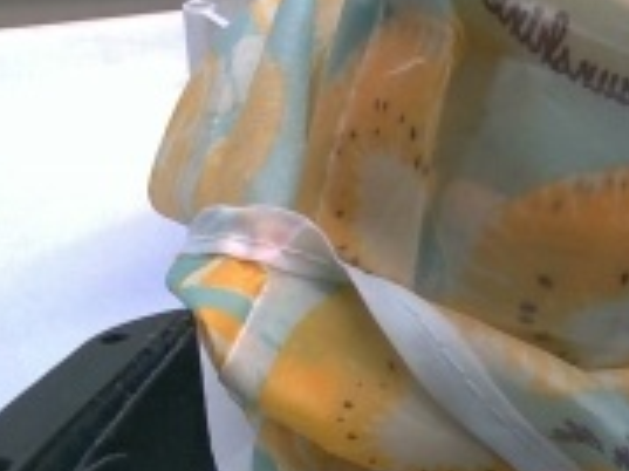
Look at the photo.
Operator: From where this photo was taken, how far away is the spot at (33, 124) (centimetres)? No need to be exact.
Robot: 37 cm
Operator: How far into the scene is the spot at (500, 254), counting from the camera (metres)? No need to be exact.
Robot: 0.10 m
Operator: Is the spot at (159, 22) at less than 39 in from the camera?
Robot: Yes
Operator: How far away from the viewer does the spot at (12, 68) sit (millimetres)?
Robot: 423 mm
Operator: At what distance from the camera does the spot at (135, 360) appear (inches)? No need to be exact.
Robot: 3 in
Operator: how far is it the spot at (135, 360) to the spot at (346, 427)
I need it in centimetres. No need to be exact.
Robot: 3 cm
